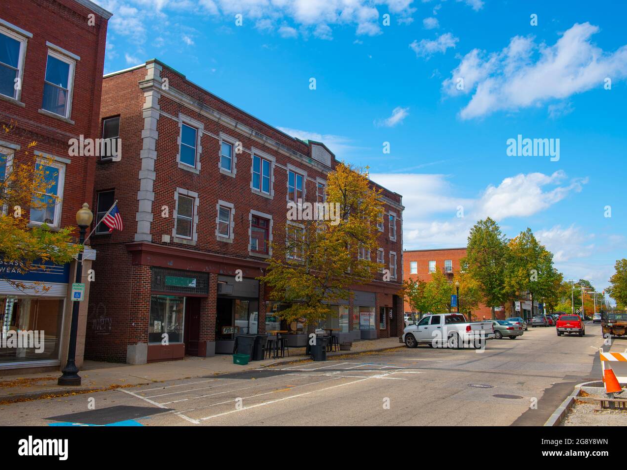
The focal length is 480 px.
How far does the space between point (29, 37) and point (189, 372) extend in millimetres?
11898

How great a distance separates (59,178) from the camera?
15925 mm

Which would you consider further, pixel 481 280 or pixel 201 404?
pixel 481 280

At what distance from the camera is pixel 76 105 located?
16.7m

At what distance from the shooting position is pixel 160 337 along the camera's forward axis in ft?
61.8

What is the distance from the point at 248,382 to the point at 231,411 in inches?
187

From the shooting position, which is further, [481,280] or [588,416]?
[481,280]

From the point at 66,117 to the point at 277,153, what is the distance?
1213cm

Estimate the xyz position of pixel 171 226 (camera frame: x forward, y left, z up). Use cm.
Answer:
(1959, 576, 35)

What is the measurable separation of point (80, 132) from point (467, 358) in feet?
57.6

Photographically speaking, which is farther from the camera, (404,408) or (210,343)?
(210,343)

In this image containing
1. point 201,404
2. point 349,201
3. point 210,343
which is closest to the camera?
point 201,404

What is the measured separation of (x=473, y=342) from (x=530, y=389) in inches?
611

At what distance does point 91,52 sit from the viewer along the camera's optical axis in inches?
685

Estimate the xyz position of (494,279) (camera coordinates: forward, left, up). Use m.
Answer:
(63.39, -23.80, -5.79)

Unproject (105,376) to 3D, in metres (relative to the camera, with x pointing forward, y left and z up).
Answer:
(14.47, 6.25, -4.26)

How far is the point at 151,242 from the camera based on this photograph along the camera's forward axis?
18.5 m

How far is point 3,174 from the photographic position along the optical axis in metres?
12.5

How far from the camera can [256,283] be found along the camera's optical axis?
23.7 metres

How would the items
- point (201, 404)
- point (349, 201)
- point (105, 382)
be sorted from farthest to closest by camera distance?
point (349, 201)
point (105, 382)
point (201, 404)

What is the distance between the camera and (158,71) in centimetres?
1945

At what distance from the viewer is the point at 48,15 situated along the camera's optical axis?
16.0m
